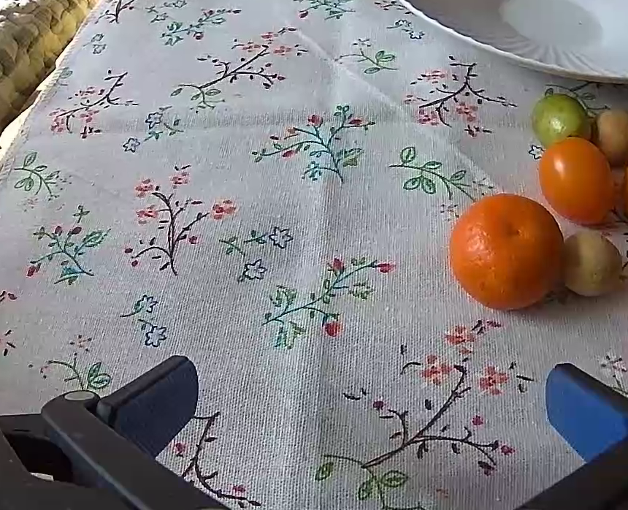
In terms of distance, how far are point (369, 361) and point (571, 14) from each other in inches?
9.97

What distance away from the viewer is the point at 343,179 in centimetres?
23.5

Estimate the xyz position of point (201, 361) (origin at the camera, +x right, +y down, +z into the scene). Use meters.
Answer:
(-0.041, 0.038, 0.191)

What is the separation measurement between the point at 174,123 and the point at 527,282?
18.6cm

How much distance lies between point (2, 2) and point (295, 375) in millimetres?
350

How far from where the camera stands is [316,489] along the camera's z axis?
0.159m

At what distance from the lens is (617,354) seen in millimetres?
172

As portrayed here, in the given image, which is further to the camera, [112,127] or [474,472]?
[112,127]

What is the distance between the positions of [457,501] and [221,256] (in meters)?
0.128

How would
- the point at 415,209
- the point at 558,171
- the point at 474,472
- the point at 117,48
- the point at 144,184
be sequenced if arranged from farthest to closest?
the point at 117,48
the point at 144,184
the point at 415,209
the point at 558,171
the point at 474,472

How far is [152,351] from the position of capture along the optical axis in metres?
0.195

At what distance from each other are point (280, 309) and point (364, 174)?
2.87 inches

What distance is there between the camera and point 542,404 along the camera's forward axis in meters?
0.166

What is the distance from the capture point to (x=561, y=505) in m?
0.062

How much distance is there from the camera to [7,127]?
0.314 meters

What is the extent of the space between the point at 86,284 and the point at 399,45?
20.2cm

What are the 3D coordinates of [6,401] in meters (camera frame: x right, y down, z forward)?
(-0.121, 0.057, 0.183)

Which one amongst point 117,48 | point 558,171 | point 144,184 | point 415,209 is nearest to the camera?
point 558,171

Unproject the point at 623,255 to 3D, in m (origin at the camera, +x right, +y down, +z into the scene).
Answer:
(0.125, 0.001, 0.196)

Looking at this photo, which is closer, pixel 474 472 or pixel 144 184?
pixel 474 472

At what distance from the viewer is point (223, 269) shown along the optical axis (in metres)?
0.214

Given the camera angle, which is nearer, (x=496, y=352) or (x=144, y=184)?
(x=496, y=352)

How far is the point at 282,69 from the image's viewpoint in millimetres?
282
